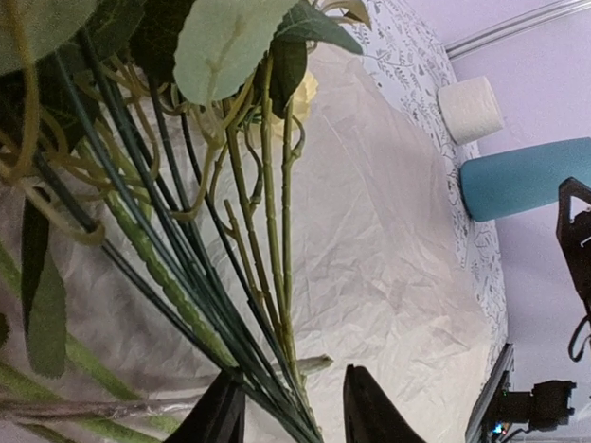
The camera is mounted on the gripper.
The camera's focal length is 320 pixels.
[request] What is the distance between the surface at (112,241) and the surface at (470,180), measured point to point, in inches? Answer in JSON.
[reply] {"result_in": 17.7}
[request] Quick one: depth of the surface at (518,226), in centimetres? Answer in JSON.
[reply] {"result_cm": 61.2}
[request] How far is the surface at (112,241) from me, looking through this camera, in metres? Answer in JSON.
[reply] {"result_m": 0.105}
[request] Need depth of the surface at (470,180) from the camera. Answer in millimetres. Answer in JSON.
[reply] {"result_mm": 417}
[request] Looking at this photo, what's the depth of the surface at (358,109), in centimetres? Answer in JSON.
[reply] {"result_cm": 24.5}
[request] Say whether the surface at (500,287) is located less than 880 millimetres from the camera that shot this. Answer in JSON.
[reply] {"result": true}
